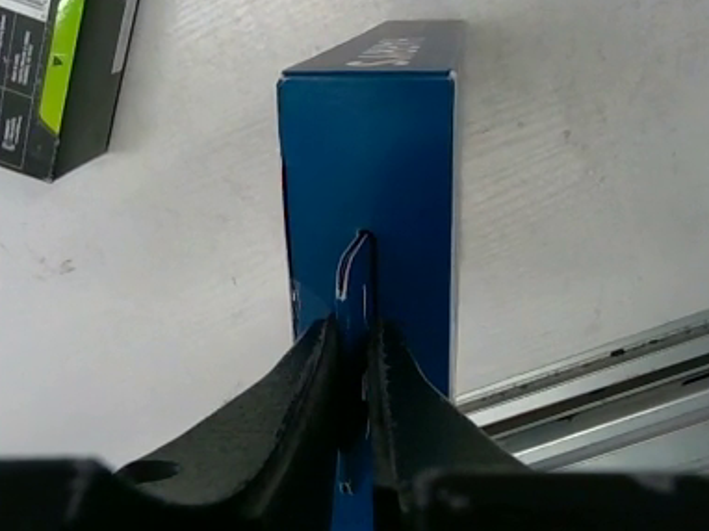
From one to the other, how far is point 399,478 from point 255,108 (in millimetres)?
274

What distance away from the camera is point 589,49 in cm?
30.3

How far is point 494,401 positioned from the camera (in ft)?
1.210

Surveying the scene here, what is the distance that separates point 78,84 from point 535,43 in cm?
18.6

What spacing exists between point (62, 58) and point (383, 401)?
22.8cm

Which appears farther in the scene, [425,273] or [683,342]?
[683,342]

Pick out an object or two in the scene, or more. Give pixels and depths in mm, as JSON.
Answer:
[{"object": "blue pack", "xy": [385, 164], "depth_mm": 150}, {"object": "table", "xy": [685, 15], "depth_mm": 295}]

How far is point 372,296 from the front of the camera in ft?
0.512

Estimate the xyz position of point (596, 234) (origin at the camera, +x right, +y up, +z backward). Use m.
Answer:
(0.112, 0.014, -0.332)

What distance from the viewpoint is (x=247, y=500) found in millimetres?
61

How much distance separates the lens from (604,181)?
323 mm

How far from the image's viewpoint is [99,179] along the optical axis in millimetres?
345

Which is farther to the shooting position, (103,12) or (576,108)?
(576,108)

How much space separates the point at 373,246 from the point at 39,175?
0.614 feet

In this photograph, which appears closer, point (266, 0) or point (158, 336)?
point (266, 0)

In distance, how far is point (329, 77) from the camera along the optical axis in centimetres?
14.7

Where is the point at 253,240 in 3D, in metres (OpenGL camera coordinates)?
(-0.048, 0.012, -0.349)

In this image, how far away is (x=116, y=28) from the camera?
29.8cm
